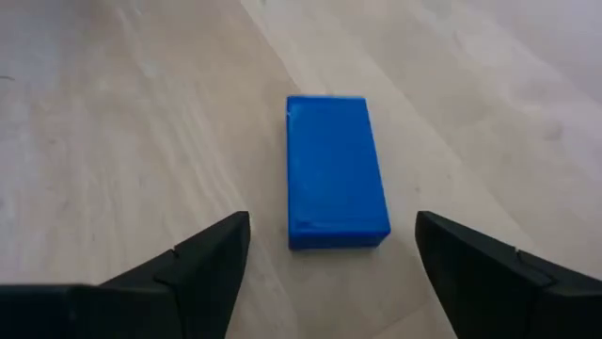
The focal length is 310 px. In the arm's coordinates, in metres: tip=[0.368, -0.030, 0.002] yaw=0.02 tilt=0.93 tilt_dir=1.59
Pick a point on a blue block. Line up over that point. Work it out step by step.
Blue block: at (337, 206)
Spot straight below the gripper: (332, 223)
Gap right in the picture ~ 0.001 m
Gap up in the picture ~ 0.004 m
Picture right, in the arm's axes = (cos(yaw), sin(yaw)) = (cos(0.02), sin(0.02)) = (1.000, 0.020)
Picture up, in the arm's axes = (-sin(yaw), cos(yaw)) = (-0.020, 1.000)
Move = gap right * picture right + gap up * picture up = 0.001 * (1.000, 0.020) + 0.004 * (-0.020, 1.000) = (0.001, 0.004) m
New position = tip + move = (0.368, -0.030) + (0.001, 0.004) = (0.369, -0.026) m
Distance to move = sqrt(0.001**2 + 0.004**2) = 0.004 m
Lined up before the move (within 0.02 m)? 0.004 < 0.02, so yes
